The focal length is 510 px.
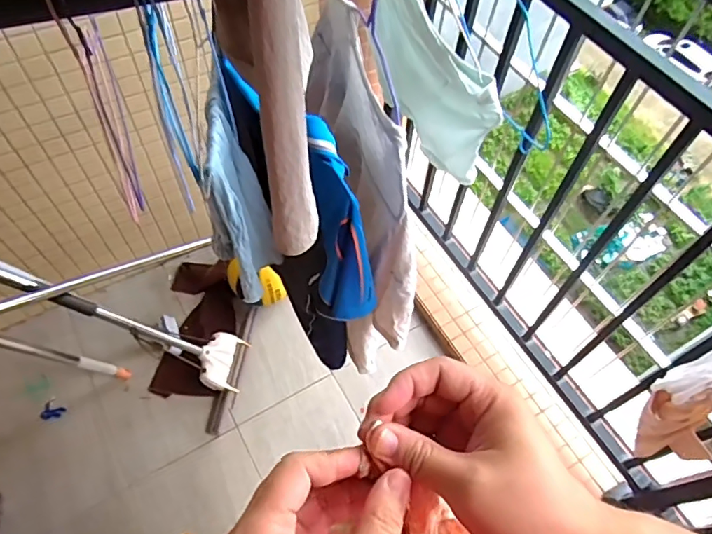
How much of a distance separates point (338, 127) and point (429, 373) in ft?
1.843

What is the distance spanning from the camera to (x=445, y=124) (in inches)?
29.03

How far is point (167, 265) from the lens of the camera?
68.24 inches

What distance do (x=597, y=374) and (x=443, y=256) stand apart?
0.612m

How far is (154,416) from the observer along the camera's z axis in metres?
1.471

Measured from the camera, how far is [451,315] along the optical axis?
5.324ft

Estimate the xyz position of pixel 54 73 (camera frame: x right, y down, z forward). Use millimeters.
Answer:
(-338, -217, 574)

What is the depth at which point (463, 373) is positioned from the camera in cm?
29.2

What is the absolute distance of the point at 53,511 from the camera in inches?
52.46

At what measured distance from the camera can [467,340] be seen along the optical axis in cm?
158.1

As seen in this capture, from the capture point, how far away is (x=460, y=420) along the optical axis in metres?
0.304

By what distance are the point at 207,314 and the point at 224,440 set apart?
399mm

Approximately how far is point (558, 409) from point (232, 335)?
969 mm

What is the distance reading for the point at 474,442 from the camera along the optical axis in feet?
0.921

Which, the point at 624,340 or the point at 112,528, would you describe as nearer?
the point at 112,528

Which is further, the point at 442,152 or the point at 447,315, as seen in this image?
the point at 447,315

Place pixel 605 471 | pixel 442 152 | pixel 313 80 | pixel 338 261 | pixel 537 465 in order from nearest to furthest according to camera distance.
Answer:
pixel 537 465
pixel 338 261
pixel 442 152
pixel 313 80
pixel 605 471

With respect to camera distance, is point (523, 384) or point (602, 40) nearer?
point (602, 40)

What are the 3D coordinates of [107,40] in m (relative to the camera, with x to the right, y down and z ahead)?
(-0.286, -0.261, 0.589)

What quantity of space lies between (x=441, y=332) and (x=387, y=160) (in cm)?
104.6

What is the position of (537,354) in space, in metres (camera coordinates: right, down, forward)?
(0.501, 0.239, 1.416)

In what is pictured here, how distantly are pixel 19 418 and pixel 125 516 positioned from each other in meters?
0.419

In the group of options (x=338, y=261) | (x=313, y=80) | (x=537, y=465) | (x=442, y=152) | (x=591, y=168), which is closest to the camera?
(x=537, y=465)
